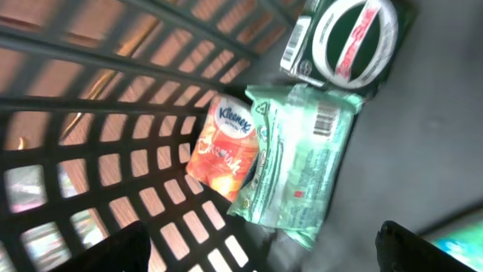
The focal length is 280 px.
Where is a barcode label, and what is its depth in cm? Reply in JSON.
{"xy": [303, 22], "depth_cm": 16.1}
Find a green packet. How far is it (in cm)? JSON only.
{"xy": [303, 116], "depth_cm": 18.7}
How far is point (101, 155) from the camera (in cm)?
17.6
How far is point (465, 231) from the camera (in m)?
0.168
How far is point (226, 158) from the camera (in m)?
0.217
